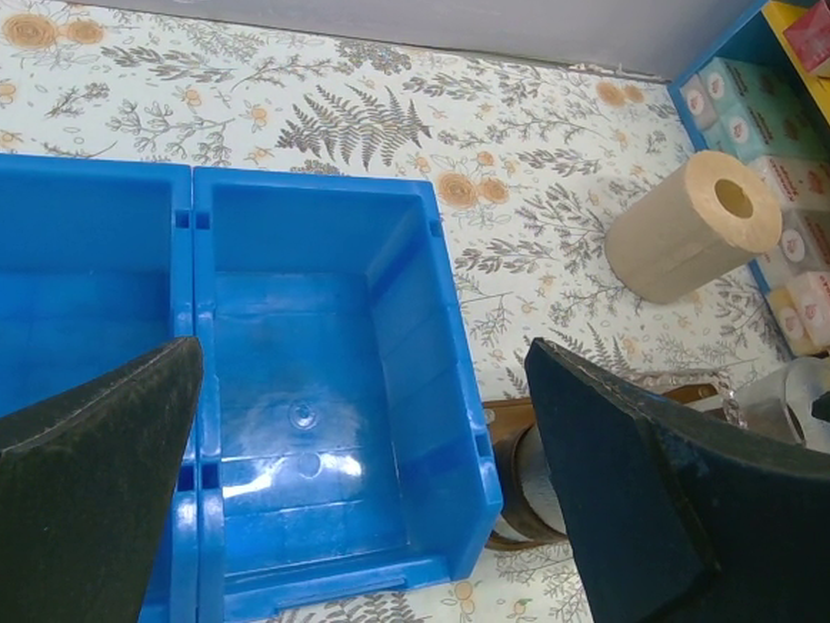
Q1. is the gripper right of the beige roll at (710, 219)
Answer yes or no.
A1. No

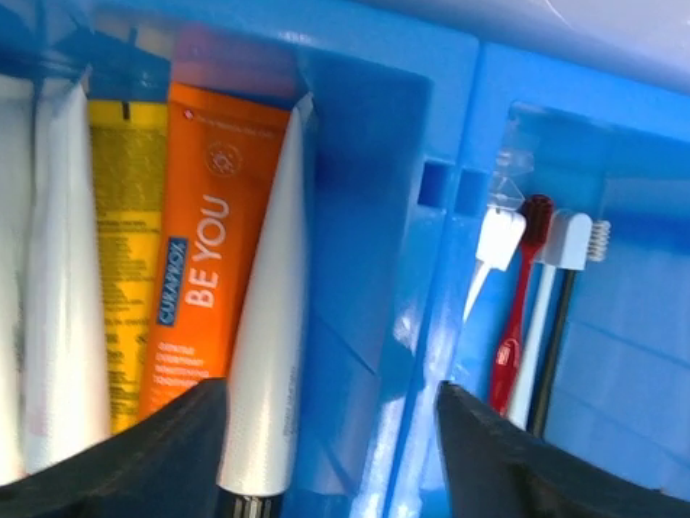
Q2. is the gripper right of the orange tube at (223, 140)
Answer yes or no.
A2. Yes

